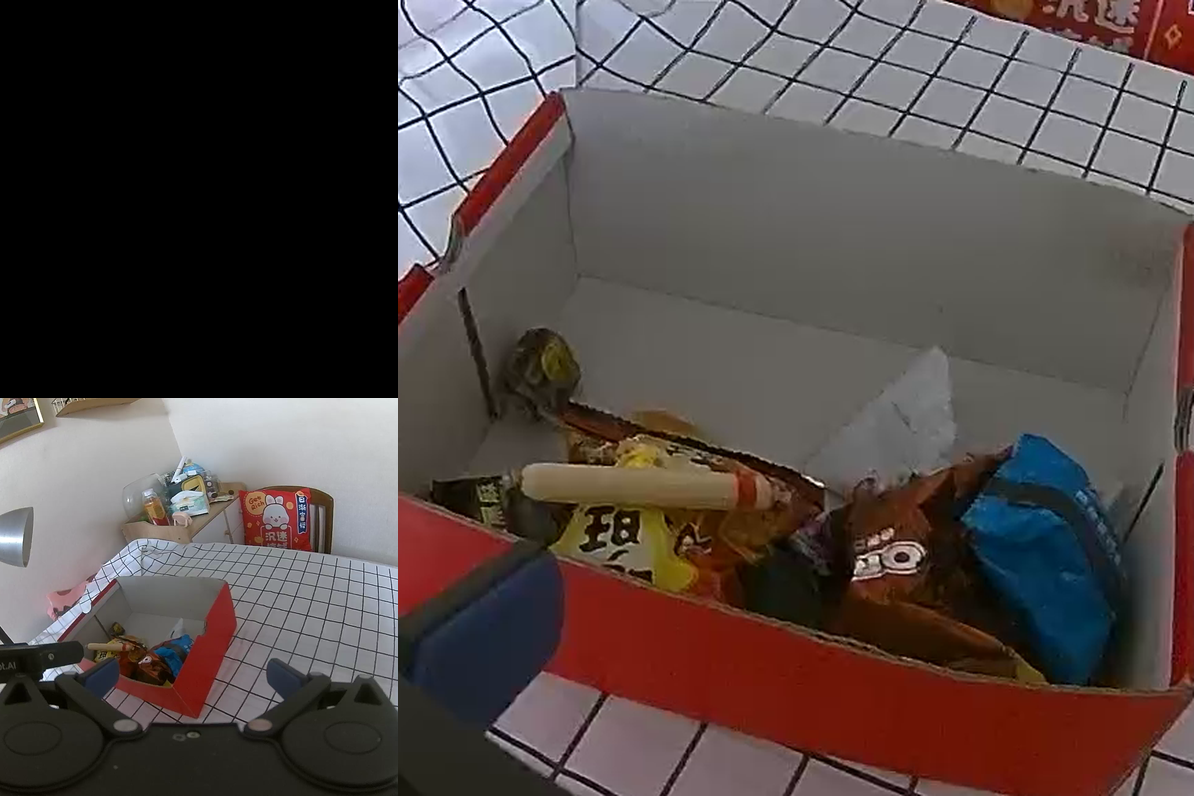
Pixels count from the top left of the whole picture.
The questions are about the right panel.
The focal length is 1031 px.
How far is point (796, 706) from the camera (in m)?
0.298
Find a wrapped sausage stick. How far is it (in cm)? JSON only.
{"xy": [647, 483], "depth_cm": 30.9}
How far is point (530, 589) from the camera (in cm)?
11.9
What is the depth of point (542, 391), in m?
0.396
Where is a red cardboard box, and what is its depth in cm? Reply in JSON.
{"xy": [853, 688], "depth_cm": 27.4}
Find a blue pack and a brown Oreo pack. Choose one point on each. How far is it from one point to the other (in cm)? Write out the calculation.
Blue pack: at (1046, 559), depth: about 31.6 cm
Brown Oreo pack: at (894, 559), depth: about 31.3 cm
Offset across the image: about 4.8 cm
Depth offset = 31.6 - 31.3 = 0.3 cm
Distance = sqrt(offset across the image^2 + depth offset^2) = sqrt(4.8^2 + 0.3^2) = 4.8 cm
